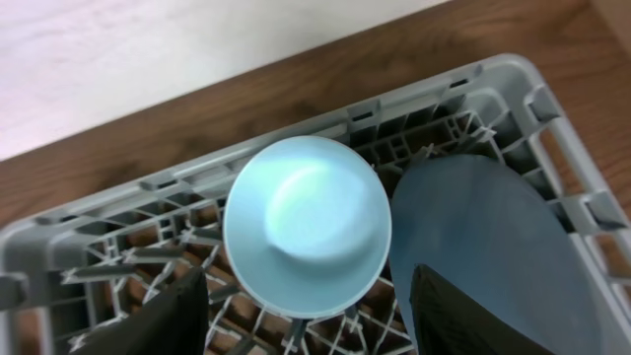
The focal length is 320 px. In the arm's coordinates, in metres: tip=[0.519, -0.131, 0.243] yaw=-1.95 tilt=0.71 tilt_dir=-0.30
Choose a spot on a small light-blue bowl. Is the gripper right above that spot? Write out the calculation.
Small light-blue bowl: pixel (308, 222)
Spot straight below the gripper: (327, 278)
Error right in the picture ≈ -0.015 m
Error up in the picture ≈ 0.043 m
Picture right, in the arm's axes = (cos(yaw), sin(yaw)) = (cos(-1.95), sin(-1.95)) = (-0.370, -0.929)
Picture up, in the arm's axes = (-sin(yaw), cos(yaw)) = (0.929, -0.370)
Move = error right * picture right + error up * picture up = -0.015 * (-0.370, -0.929) + 0.043 * (0.929, -0.370) = (0.045, -0.002) m
Target = tip + move = (0.519, -0.131) + (0.045, -0.002) = (0.564, -0.133) m
Length of the move = sqrt(0.045^2 + (-0.002)^2) = 0.045 m
Lined up (within 0.02 m)? 0.045 >= 0.02, so no
